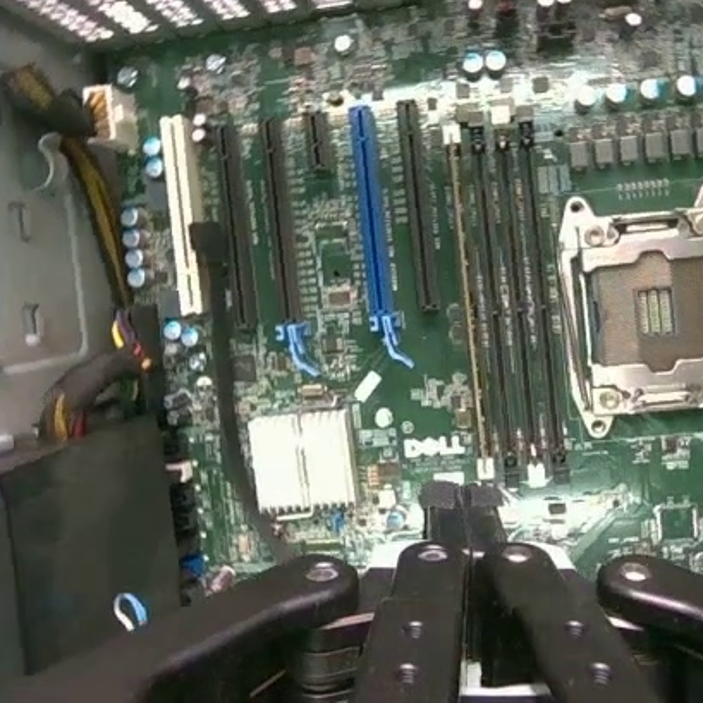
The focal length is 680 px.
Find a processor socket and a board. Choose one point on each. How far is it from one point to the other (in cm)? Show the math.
Processor socket: pixel (654, 282), depth ≈ 28.5 cm
Board: pixel (698, 489), depth ≈ 29.0 cm
Offset across the image ≈ 9.1 cm
Depth offset = 29.0 − 28.5 = 0.5 cm
Distance = √(offset across the image² + depth offset²) = √(9.1² + 0.5²) = 9.1 cm
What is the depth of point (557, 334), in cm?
29.2
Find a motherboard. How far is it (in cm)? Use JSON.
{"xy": [497, 234], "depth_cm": 29.2}
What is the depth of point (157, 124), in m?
0.305
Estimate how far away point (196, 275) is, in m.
0.292
